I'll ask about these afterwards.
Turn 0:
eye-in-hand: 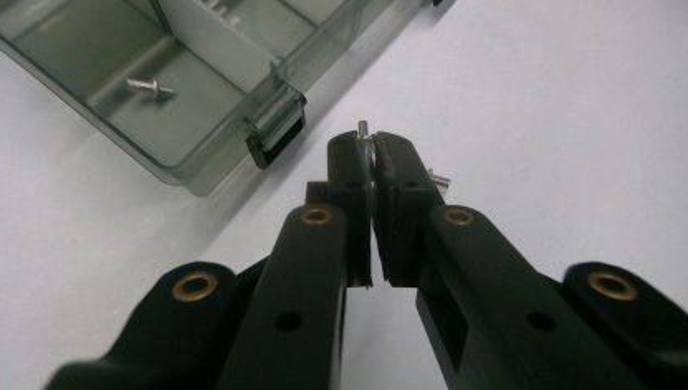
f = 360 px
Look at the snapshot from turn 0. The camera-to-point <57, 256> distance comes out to 13.1 centimetres.
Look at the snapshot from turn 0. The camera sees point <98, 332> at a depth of 12.6 centimetres.
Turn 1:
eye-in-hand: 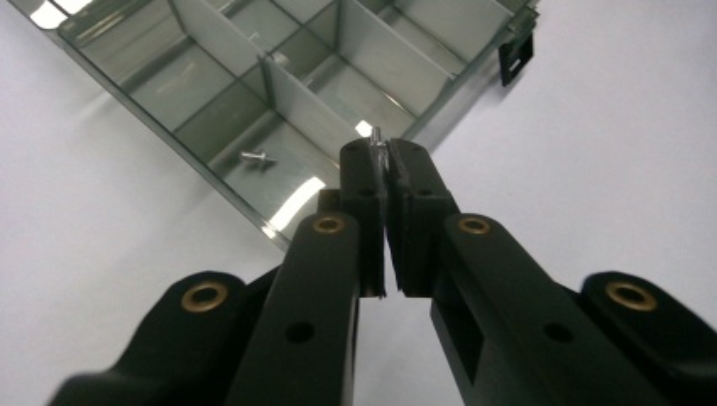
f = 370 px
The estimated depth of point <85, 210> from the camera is 16.2 centimetres.
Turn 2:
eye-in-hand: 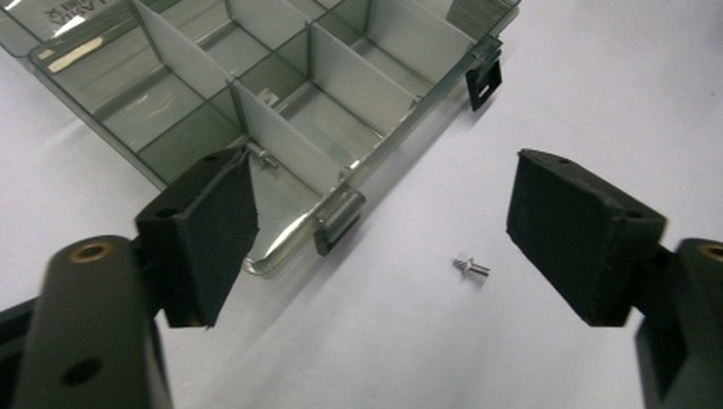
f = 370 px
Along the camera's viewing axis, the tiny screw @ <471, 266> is 17.5 centimetres out.
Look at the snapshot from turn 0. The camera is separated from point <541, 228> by 16.2 centimetres.
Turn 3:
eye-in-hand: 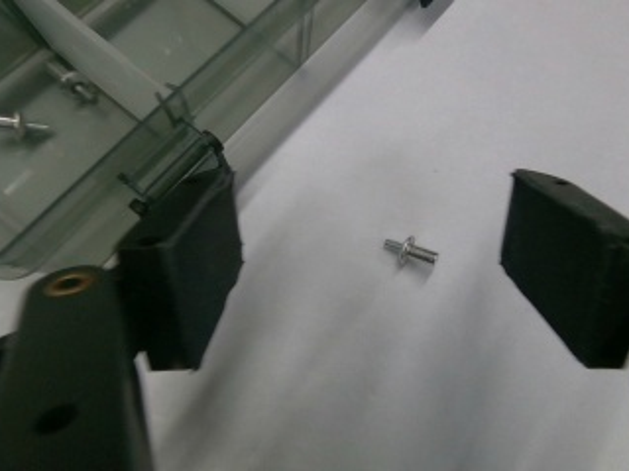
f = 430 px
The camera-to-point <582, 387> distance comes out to 12.7 centimetres.
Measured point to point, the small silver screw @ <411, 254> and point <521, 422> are 6.1 centimetres apart.
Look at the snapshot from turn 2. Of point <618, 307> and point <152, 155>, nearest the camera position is point <618, 307>.
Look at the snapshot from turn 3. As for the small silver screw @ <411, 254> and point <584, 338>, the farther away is the small silver screw @ <411, 254>.
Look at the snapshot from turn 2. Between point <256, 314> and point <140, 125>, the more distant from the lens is point <140, 125>.
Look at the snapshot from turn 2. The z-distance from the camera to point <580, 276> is 7.9 centimetres.
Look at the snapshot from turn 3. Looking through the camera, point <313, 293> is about 12.9 centimetres away.
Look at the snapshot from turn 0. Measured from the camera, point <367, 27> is 16.9 centimetres away.
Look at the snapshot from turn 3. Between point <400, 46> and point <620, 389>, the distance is 13.8 centimetres.
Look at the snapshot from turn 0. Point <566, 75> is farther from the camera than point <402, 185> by 10.3 centimetres.
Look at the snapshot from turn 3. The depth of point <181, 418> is 11.8 centimetres.
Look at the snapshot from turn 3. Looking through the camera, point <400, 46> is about 15.3 centimetres away.
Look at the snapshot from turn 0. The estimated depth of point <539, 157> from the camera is 17.1 centimetres.
